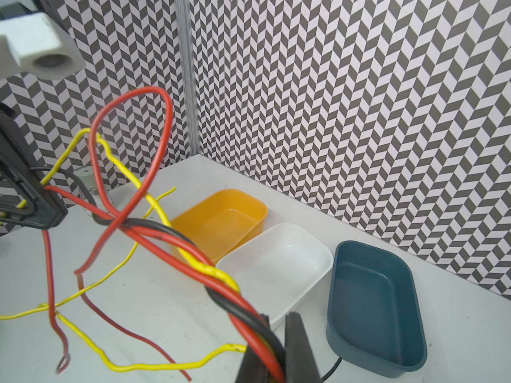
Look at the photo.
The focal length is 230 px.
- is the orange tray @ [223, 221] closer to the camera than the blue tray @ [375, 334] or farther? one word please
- farther
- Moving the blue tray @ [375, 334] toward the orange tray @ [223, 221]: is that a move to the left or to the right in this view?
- left
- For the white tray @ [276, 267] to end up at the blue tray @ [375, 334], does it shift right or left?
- right
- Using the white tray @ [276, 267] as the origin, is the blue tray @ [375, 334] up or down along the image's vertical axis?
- down
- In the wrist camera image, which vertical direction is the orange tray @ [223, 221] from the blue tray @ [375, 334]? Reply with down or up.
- up
